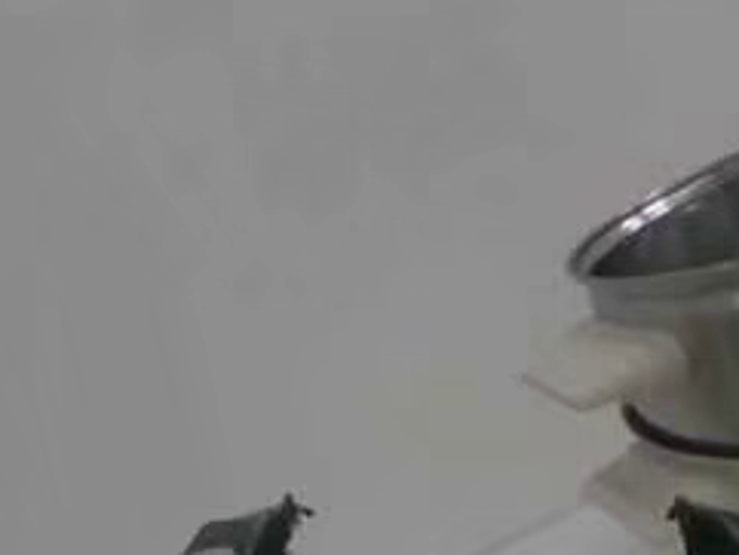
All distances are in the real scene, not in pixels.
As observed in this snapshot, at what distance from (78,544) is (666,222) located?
451 mm

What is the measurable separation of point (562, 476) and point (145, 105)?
393mm

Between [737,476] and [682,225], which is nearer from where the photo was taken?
[737,476]

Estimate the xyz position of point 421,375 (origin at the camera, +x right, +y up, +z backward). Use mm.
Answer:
(38, -70, -717)

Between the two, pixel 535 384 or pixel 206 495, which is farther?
pixel 206 495

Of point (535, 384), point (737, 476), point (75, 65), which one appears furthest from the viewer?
point (75, 65)

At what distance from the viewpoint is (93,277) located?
2.247ft

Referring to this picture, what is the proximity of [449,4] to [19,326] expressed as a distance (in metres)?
0.361

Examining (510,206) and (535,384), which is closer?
(535,384)

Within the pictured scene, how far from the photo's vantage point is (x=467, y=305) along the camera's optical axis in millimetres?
716

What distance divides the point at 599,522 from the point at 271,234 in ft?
1.010

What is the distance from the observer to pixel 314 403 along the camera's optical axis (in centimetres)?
71.0

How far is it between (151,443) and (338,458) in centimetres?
12.9

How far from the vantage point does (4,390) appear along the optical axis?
685mm

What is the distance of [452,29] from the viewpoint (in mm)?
697

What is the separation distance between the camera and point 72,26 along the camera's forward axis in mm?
668

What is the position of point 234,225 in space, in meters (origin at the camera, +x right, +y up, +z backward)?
(-0.090, 0.035, -0.693)

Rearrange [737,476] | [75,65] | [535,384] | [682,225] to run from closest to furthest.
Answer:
1. [737,476]
2. [535,384]
3. [682,225]
4. [75,65]

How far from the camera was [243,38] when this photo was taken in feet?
2.237

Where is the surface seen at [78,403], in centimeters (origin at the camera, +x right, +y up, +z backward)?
(-19.5, -8.5, -69.2)

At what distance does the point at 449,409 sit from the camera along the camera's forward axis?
72.2 cm

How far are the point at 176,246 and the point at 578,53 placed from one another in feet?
1.018

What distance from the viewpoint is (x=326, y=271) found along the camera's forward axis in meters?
0.703
